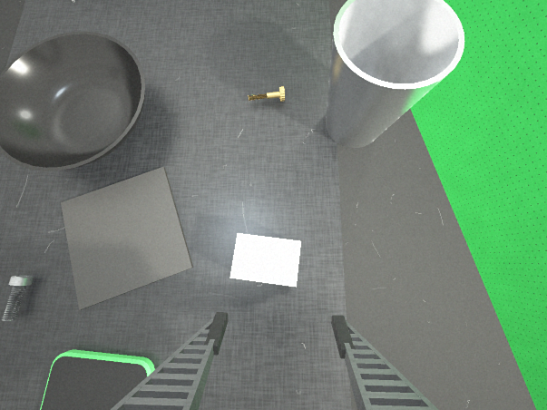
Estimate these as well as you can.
I want to know how far the tile seen at (x=124, y=238) is from the surface at (x=8, y=261).
[1] 3 in
[2] 4 in
Answer:
2
What's the camera depth reading for the cup seen at (x=388, y=53)?
[1] 4 in
[2] 12 in
[3] 7 in
Answer:
3
Depth reading at the surface at (x=353, y=162)?
[1] 15 in
[2] 8 in
Answer:
2
Estimate, in the real 3D scene, the distance from the bolt seen at (x=269, y=95) to the cup seen at (x=388, y=53).
[1] 2 in
[2] 6 in
[3] 3 in
[4] 4 in
Answer:
4
What is the Euclidean distance between the surface at (x=522, y=141) and the block seen at (x=266, y=259)?
[1] 36 in
[2] 17 in
[3] 76 in
[4] 8 in
Answer:
2
